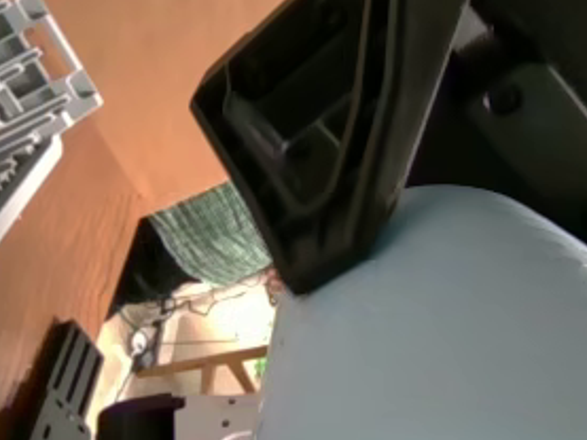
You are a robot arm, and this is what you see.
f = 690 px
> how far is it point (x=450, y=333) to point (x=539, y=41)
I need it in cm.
11.4 cm
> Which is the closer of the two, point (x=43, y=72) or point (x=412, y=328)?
Point (x=412, y=328)
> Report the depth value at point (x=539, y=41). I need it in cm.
16.4 cm
